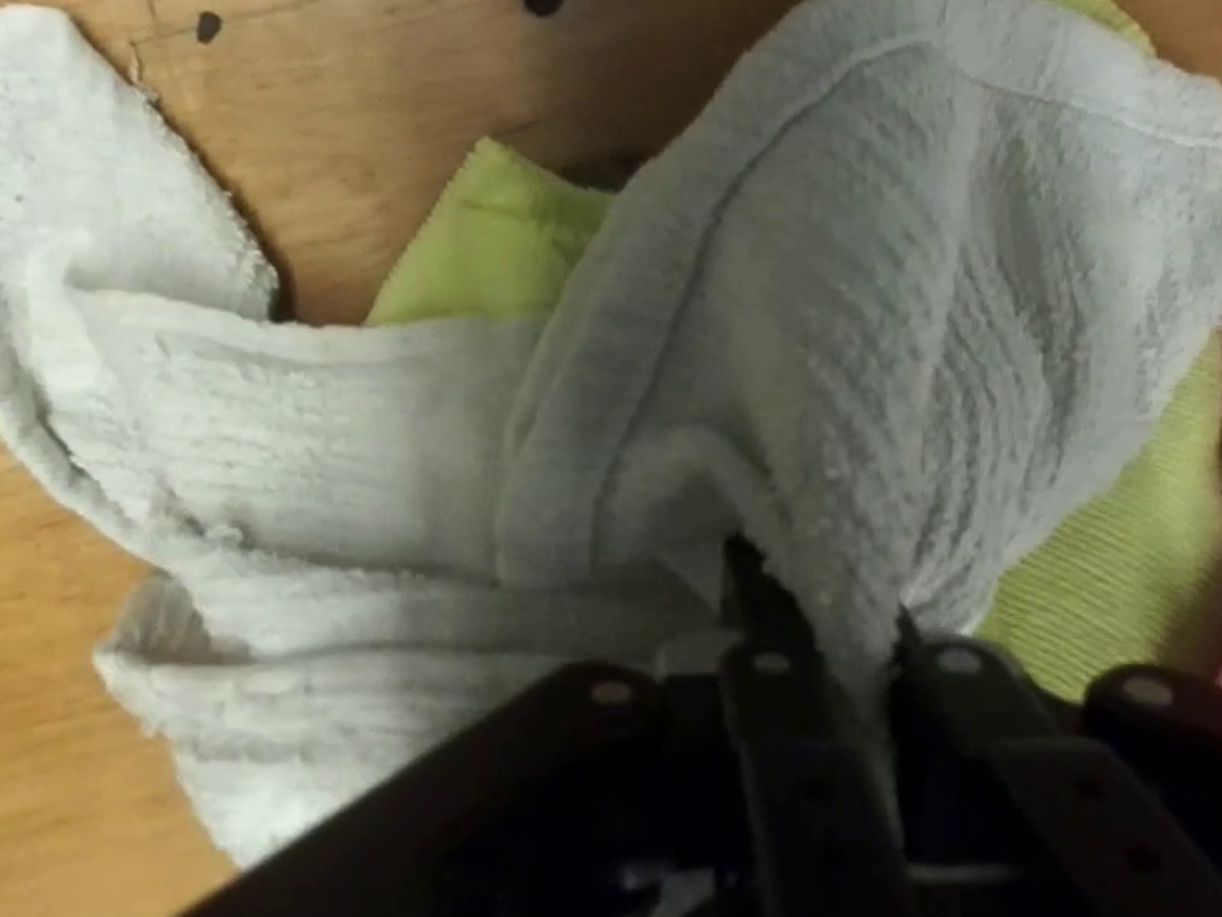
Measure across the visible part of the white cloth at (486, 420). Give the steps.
True span ~ 23.9 cm
Edges: (5, 440), (1167, 394)
Span in the image = sqrt((1167 - 5)**2 + (440 - 394)**2) = 1163 px
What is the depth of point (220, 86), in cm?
24.6
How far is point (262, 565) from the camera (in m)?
0.21
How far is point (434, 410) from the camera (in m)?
0.22
